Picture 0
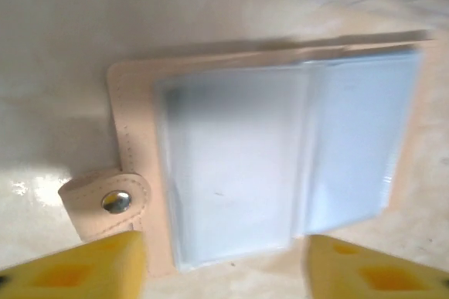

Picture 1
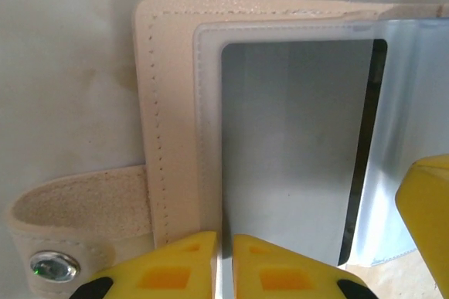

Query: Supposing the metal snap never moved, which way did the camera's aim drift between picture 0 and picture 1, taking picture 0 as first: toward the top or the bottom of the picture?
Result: The top.
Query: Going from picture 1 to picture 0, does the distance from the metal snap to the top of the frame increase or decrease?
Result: Decrease.
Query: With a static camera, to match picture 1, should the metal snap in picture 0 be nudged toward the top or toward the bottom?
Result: Toward the bottom.
